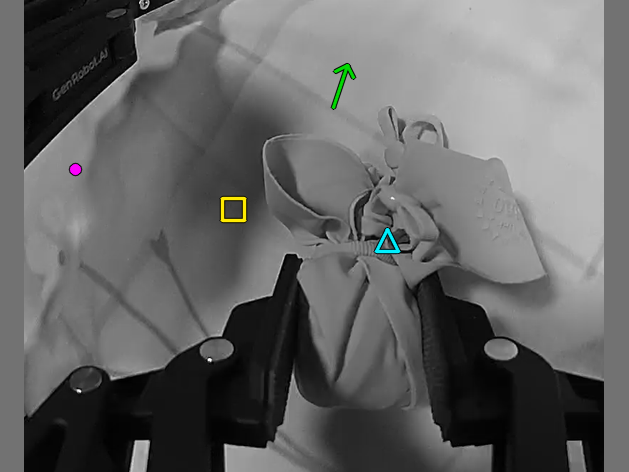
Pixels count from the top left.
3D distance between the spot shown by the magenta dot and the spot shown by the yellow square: 4.9 in
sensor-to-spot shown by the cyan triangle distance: 4.2 in
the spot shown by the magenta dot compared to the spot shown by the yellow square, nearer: the spot shown by the yellow square
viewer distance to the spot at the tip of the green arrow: 6.1 in
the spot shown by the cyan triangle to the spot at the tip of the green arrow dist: 3.2 in
